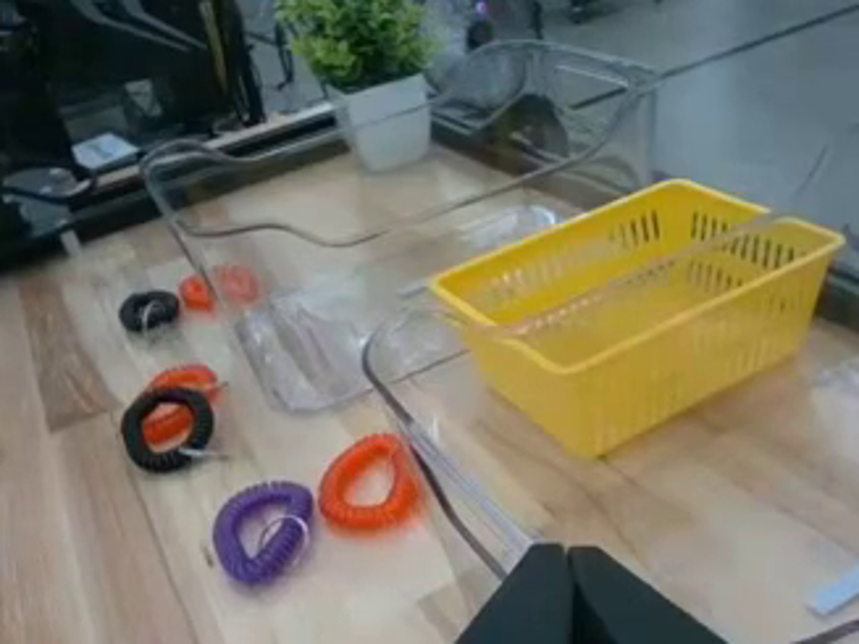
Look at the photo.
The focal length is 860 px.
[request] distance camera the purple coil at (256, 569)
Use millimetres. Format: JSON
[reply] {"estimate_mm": 334}
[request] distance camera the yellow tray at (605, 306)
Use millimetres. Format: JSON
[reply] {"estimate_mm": 442}
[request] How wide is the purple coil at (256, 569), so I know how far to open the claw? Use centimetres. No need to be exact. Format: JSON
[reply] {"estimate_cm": 5}
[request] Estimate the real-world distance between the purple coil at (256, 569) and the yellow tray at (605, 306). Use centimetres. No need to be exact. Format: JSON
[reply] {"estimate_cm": 22}
